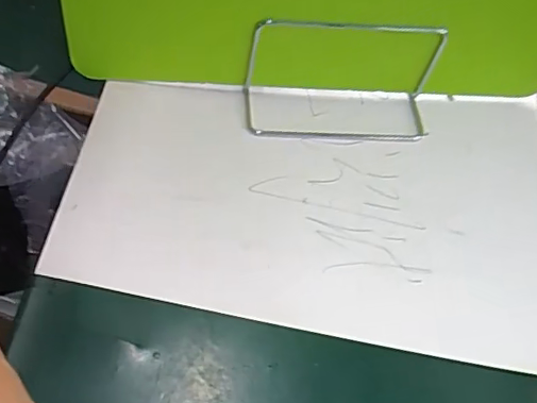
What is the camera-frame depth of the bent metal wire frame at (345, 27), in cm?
47.2
